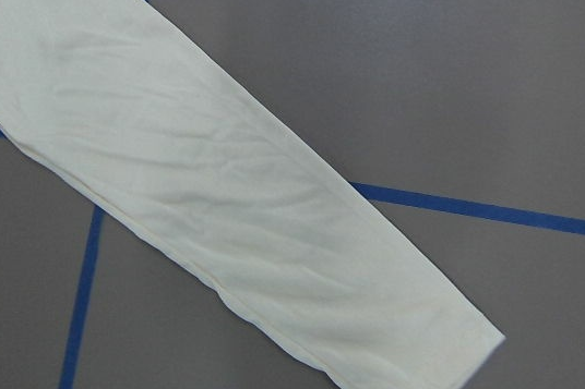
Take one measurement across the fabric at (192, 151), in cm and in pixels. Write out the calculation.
Real span ≈ 12.8 cm
Endpoints: (127, 226), (245, 92)
Span in pixels = sqrt((245 - 127)^2 + (226 - 92)^2) = 179 px
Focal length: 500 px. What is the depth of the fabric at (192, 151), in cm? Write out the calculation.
Depth = focal length * real span / span in pixels = 500 * 12.8 / 179 = 35.8 cm
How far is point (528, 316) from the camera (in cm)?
34.2
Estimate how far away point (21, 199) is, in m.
0.366
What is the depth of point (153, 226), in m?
0.359
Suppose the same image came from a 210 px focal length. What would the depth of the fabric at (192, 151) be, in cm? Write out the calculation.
Depth = focal length * real span / span in pixels = 210 * 12.8 / 179 = 15.0 cm
